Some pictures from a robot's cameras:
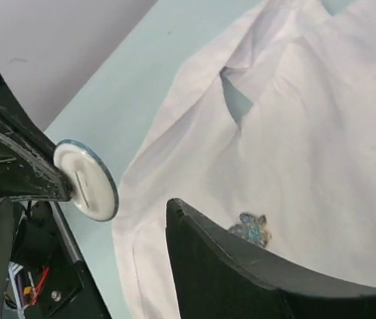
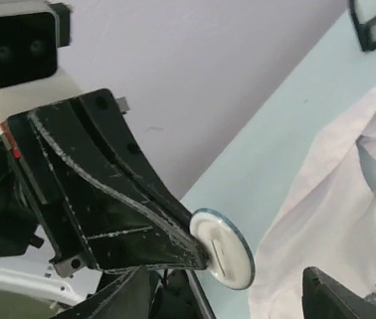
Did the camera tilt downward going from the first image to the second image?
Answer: No.
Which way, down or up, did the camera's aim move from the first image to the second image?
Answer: Up.
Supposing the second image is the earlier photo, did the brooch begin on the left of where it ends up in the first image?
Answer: No.
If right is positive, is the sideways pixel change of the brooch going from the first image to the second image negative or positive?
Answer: Positive.
